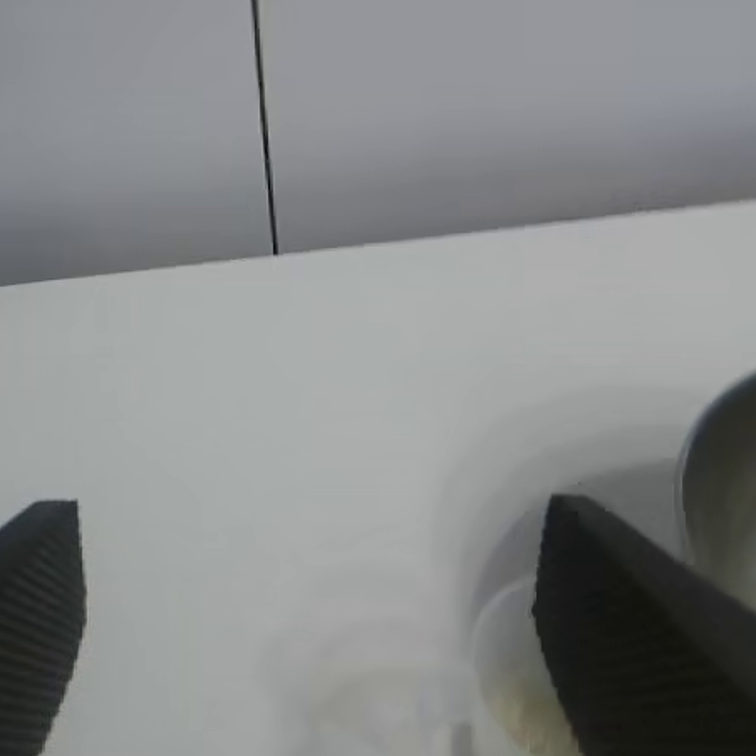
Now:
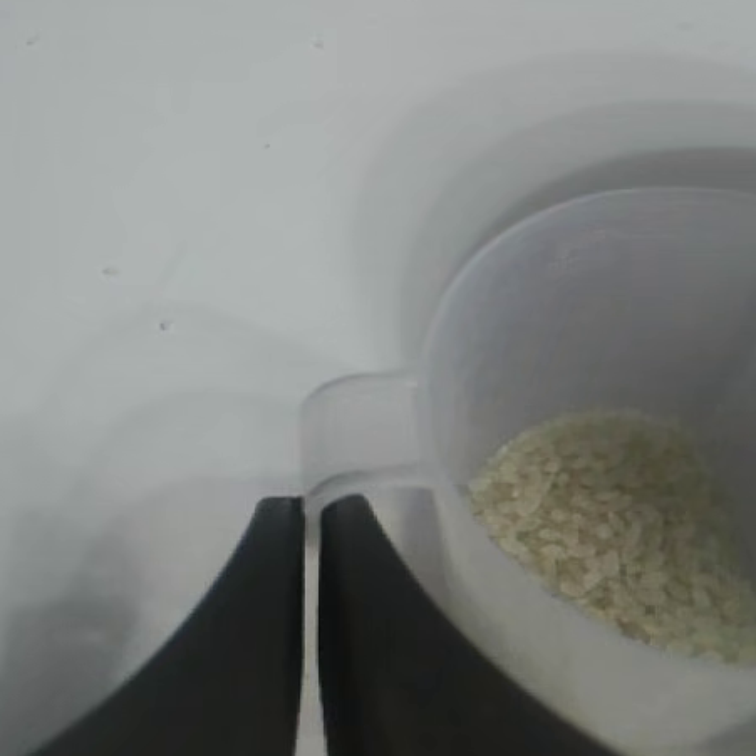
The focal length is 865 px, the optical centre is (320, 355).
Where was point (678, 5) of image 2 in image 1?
[674, 355]
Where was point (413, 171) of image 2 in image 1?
[473, 482]
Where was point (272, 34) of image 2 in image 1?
[396, 378]
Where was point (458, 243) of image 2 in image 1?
[495, 534]
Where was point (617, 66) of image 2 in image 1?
[621, 404]
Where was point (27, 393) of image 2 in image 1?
[245, 617]
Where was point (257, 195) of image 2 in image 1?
[377, 496]
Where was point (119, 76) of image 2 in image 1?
[303, 410]
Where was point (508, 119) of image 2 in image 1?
[540, 445]
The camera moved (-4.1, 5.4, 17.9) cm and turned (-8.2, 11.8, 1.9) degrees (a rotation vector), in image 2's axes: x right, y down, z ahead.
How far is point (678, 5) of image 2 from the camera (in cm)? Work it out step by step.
In image 1: (674, 355)
Lens distortion: small
Without the rotation = (674, 355) rotated by (8.2, -11.8, -1.9) degrees = (480, 225)
Parallax in y = 225 - 5 = 220 px
Pixels from centre = 225 - 355 = -130 px
Depth = (focal length * move down - pixels from centre * move ahead) / parallax = (865 * 5.4 - (-130) * 17.9) / 220 = (4671 - (-2327)) / 220 = 6998 / 220 = 31.8 cm
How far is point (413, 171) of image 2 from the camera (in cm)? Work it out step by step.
In image 1: (473, 482)
Lens distortion: small
Without the rotation = (473, 482) rotated by (8.2, -11.8, -1.9) degrees = (294, 354)
Parallax in y = 354 - 171 = 183 px
Pixels from centre = 354 - 355 = -1 px
Depth = (focal length * move down - pixels from centre * move ahead) / parallax = (865 * 5.4 - (-1) * 17.9) / 183 = (4671 - (-17.9)) / 183 = 4688.9 / 183 = 25.6 cm
